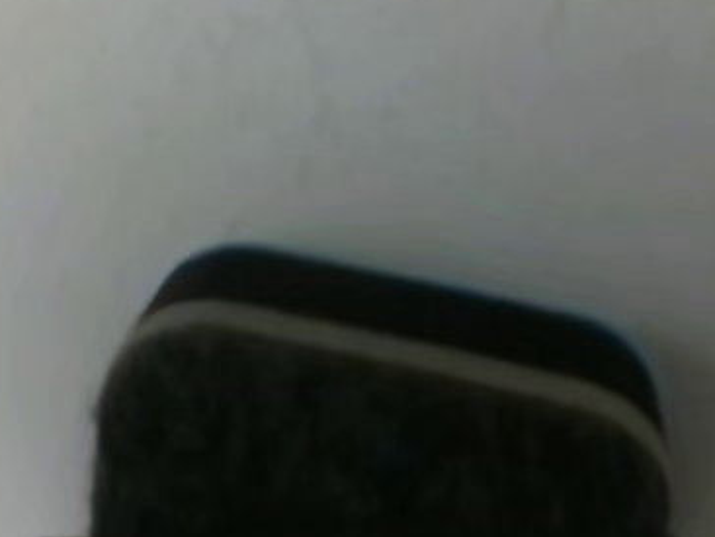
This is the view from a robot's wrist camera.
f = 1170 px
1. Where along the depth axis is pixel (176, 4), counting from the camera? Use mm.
Around 100 mm.
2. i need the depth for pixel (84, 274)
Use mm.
Around 112 mm.
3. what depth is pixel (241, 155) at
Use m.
Around 0.105 m.
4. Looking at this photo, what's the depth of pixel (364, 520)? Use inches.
Around 3.8 in.
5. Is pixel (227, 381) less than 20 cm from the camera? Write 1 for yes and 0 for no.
1
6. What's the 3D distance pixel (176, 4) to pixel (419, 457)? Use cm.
Around 4.3 cm.
